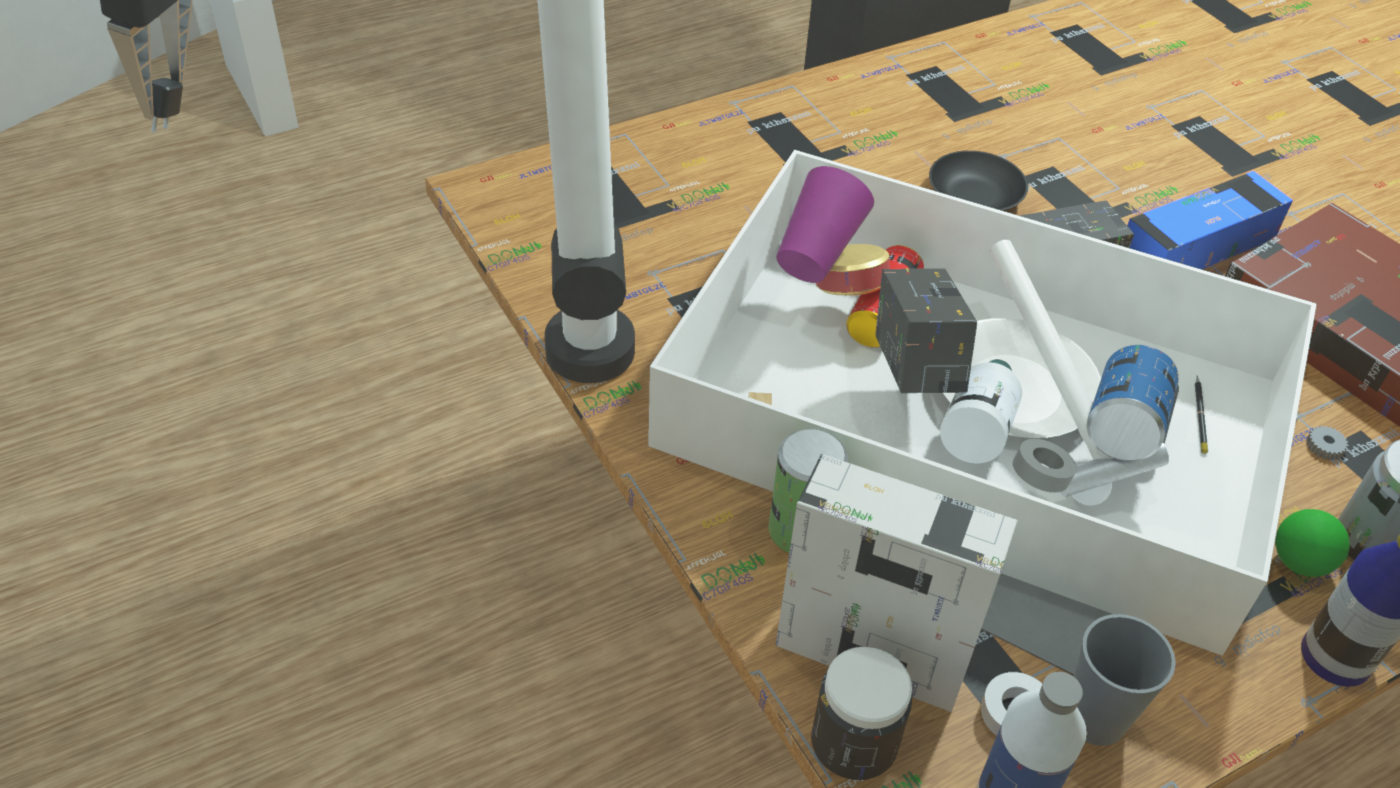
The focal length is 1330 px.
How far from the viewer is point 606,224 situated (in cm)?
134.0

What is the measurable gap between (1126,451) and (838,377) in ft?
1.071

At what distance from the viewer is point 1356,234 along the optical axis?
161.0cm

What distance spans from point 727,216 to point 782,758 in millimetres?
864

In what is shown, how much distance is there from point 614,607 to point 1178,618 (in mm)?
1137

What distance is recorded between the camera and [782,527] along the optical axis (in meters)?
1.294

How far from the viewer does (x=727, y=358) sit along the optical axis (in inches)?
58.98

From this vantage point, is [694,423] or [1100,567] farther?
[694,423]

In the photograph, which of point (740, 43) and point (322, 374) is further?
point (740, 43)

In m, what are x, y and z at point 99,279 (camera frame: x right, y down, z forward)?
(-1.219, -0.232, 2.702)

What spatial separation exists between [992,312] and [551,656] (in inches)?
38.08

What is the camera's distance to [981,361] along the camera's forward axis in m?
1.506

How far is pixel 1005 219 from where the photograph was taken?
59.59 inches

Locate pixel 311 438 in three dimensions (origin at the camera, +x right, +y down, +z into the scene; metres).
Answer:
(-0.711, 0.081, 2.435)

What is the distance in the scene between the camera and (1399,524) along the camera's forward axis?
1.276 m

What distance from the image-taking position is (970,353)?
52.23 inches

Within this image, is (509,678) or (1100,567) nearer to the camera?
(1100,567)
